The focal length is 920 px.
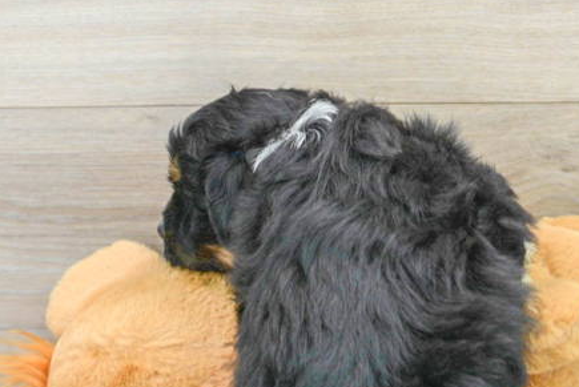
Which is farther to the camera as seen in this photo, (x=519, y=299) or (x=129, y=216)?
(x=129, y=216)

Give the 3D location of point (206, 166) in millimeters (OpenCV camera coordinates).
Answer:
(-63, -20, 728)

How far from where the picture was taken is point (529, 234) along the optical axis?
70 centimetres

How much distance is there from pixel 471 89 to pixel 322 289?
362 millimetres

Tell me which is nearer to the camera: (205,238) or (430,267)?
(430,267)

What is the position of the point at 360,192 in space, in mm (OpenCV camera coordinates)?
(50, -1, 653)

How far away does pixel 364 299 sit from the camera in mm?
626

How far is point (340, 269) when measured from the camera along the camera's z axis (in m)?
0.63

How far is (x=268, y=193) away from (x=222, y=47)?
11.8 inches

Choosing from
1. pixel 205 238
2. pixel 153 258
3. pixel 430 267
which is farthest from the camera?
pixel 153 258

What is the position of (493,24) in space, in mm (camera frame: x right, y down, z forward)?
(199, -165, 894)

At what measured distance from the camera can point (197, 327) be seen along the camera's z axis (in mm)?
787

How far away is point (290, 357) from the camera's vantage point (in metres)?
0.63

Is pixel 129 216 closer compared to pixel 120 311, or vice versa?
pixel 120 311

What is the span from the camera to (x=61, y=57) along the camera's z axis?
37.9 inches

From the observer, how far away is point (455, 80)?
2.99 feet

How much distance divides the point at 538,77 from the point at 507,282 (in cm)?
32

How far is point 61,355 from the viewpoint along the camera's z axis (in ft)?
2.77

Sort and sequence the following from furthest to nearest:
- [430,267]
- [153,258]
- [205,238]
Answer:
[153,258] > [205,238] > [430,267]

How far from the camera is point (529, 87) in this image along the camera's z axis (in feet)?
2.97

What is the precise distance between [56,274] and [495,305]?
1.87 ft

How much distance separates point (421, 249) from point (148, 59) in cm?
42

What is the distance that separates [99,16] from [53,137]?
0.14 metres
